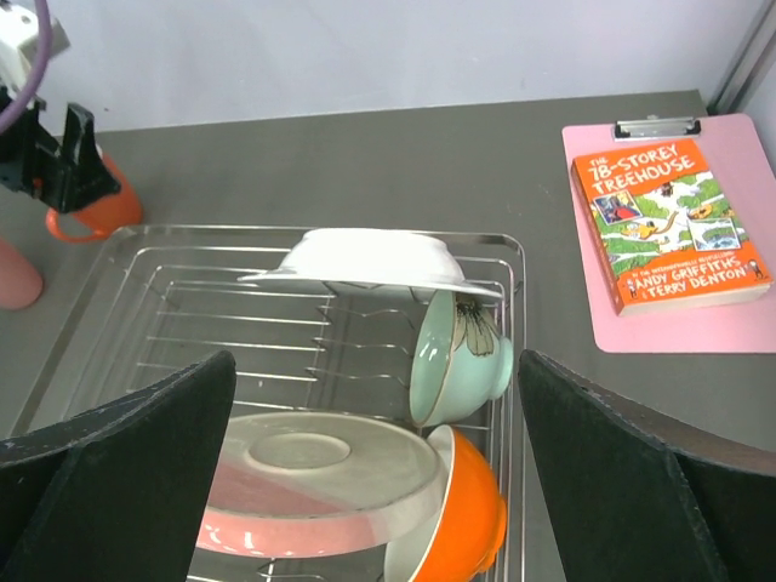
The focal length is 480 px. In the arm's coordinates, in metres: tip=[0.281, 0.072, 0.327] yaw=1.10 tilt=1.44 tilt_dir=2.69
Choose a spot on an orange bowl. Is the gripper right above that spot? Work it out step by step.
Orange bowl: pixel (456, 545)
Where the gripper would land: (419, 475)
Gap right in the image: about 0.020 m
Gap up in the image: about -0.037 m
Image right, in the arm's axes = (cos(yaw), sin(yaw)) = (cos(1.10), sin(1.10)) = (0.454, 0.891)
Image up, in the arm's axes = (-sin(yaw), cos(yaw)) = (-0.891, 0.454)
Move = gap right * image right + gap up * image up = 0.020 * (0.454, 0.891) + (-0.037) * (-0.891, 0.454) = (0.042, 0.001) m
Goal = tip + move = (0.281, 0.072) + (0.042, 0.001) = (0.323, 0.073) m
Length of the move = sqrt(0.042^2 + 0.001^2) = 0.042 m
Lined up (within 0.02 m)? 0.042 >= 0.02, so no
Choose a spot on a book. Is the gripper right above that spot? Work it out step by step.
Book: pixel (674, 245)
Where the gripper would land: (419, 475)
Gap right in the image: about 0.255 m
Gap up in the image: about 0.232 m
Image right, in the arm's axes = (cos(yaw), sin(yaw)) = (cos(1.10), sin(1.10)) = (0.454, 0.891)
Image up, in the arm's axes = (-sin(yaw), cos(yaw)) = (-0.891, 0.454)
Move = gap right * image right + gap up * image up = 0.255 * (0.454, 0.891) + 0.232 * (-0.891, 0.454) = (-0.091, 0.333) m
Goal = tip + move = (0.281, 0.072) + (-0.091, 0.333) = (0.190, 0.405) m
Length of the move = sqrt((-0.091)^2 + 0.333^2) = 0.345 m
Lined up (within 0.02 m)? 0.345 >= 0.02, so no
